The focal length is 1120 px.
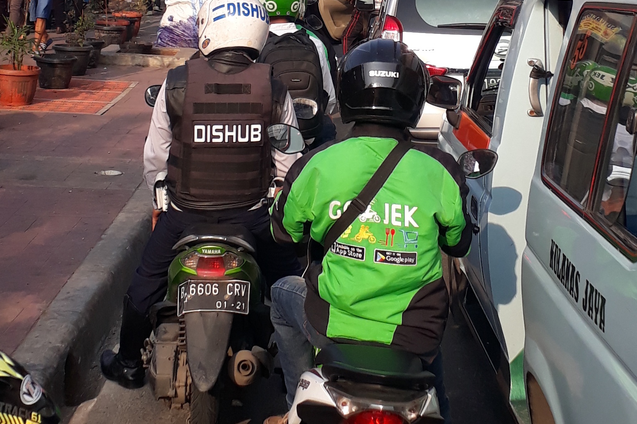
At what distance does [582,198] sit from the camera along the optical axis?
3121 millimetres

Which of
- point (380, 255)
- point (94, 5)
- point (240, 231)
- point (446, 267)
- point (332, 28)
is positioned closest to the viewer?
point (380, 255)

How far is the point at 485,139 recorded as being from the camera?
486 centimetres

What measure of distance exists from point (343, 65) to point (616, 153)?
895 millimetres

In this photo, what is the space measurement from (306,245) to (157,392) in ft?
4.20

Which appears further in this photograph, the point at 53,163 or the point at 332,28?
the point at 332,28

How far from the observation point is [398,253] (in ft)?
10.5

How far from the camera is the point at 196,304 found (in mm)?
4142

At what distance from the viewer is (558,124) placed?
3.57 m

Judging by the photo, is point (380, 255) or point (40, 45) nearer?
point (380, 255)

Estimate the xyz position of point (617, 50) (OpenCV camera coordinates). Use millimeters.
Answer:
(825, -447, 3065)

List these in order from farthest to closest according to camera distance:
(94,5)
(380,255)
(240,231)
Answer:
1. (94,5)
2. (240,231)
3. (380,255)

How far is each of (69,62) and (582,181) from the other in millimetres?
10238

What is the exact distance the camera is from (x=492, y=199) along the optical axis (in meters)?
4.26

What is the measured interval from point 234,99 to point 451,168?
1.42m

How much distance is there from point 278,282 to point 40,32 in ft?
37.1

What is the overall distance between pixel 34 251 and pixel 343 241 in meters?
3.83

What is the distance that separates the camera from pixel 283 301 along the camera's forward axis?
3.81 m

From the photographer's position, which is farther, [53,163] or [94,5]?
[94,5]

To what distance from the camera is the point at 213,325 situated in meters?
4.17

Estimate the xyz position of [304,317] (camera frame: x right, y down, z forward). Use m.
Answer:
(-0.05, 0.34, 3.65)

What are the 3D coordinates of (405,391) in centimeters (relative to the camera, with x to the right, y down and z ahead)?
(22, 47, 292)

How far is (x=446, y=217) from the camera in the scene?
10.6 feet
